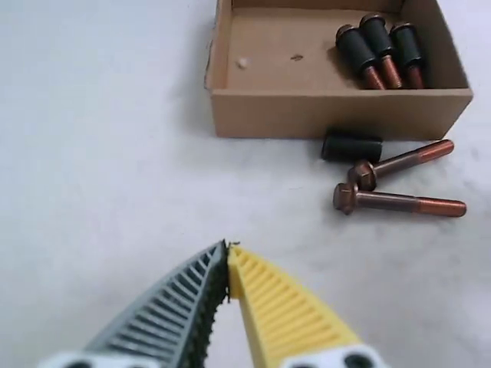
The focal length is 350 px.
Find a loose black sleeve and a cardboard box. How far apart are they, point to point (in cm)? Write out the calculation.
Loose black sleeve: pixel (350, 148), depth: about 28.7 cm
Cardboard box: pixel (337, 116), depth: about 28.7 cm
Gap across the image: about 2.9 cm
Depth gap = 28.7 - 28.7 = 0.0 cm
Distance = sqrt(gap across the image^2 + depth gap^2) = sqrt(2.9^2 + 0.0^2) = 2.9 cm
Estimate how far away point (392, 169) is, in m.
0.281
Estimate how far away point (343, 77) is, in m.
0.366
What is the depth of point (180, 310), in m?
0.095
